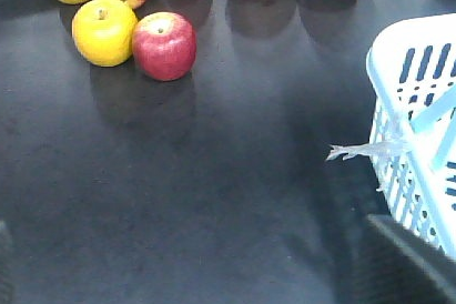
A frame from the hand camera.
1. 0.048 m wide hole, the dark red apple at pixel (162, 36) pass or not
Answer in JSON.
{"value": false}
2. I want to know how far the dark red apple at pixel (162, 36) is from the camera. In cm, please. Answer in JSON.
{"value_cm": 61.3}
